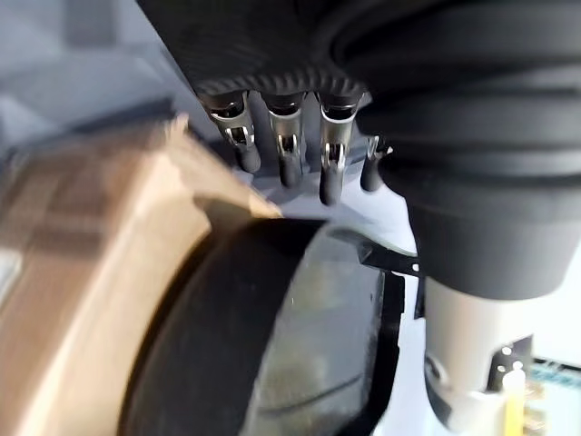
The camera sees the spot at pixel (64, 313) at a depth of 10 cm.
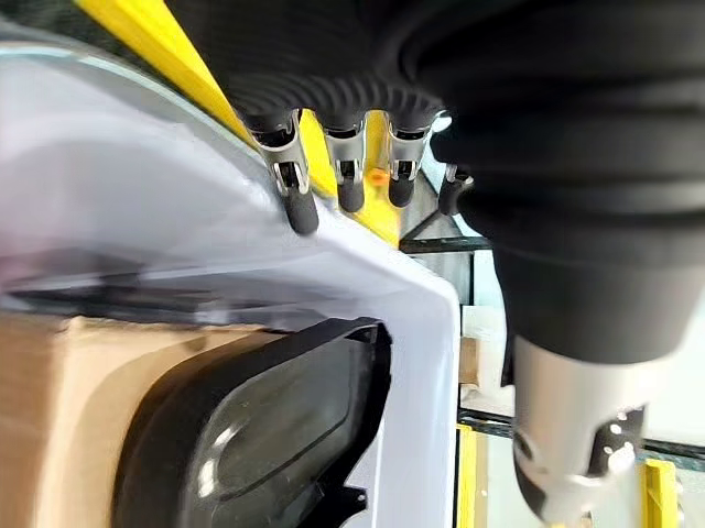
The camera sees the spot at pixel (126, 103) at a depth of 12 cm.
